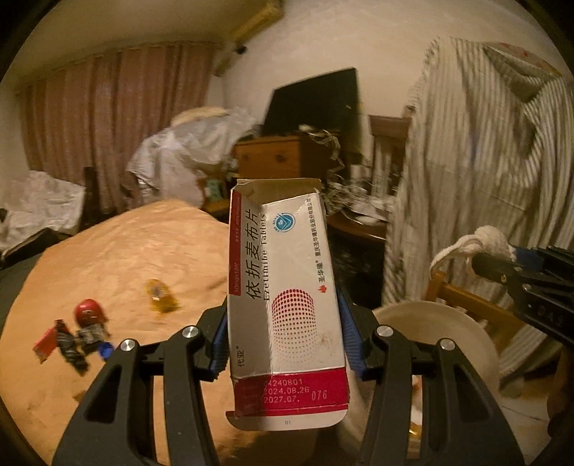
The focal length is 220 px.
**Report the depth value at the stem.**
not in the image

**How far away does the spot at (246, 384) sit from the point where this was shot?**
8.1 centimetres

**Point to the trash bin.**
(466, 323)

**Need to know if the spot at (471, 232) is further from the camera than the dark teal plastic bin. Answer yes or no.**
dark teal plastic bin not found

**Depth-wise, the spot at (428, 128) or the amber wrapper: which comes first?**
the amber wrapper

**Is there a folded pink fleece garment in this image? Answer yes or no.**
no

